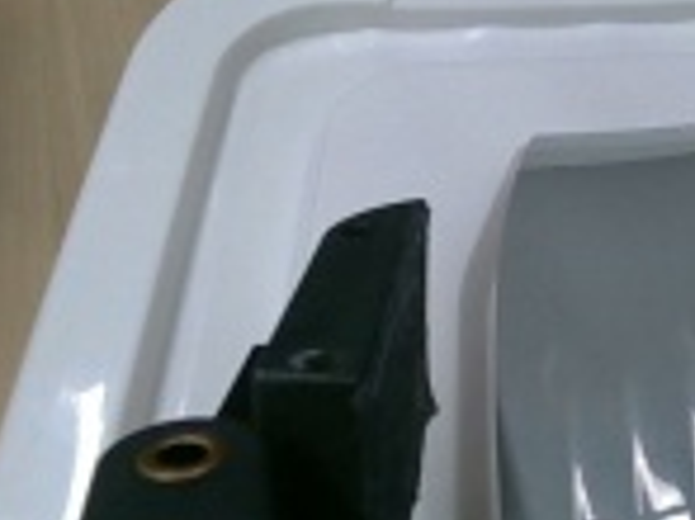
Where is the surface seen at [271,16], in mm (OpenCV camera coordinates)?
(-13, -44, 186)

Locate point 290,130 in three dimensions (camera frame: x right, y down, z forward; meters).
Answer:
(-0.009, -0.023, 0.181)

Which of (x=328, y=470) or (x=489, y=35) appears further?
(x=489, y=35)

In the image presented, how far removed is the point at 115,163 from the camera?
170 mm

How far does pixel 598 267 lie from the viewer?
0.091 m

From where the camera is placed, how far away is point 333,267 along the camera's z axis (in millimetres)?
90

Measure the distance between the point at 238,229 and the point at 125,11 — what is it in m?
0.260

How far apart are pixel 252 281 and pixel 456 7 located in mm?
63

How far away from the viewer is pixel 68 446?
0.134 meters

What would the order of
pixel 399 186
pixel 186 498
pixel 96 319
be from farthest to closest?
1. pixel 399 186
2. pixel 96 319
3. pixel 186 498

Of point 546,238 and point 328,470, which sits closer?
point 328,470

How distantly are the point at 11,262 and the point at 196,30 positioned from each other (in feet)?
0.564

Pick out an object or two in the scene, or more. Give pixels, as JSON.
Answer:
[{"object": "lid handle", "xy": [640, 352]}]

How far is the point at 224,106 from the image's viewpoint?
0.589 feet

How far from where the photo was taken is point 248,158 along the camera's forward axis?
0.177 metres

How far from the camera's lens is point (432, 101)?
0.596ft

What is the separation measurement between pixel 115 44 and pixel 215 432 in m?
0.342

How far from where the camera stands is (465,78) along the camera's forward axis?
18.3 cm
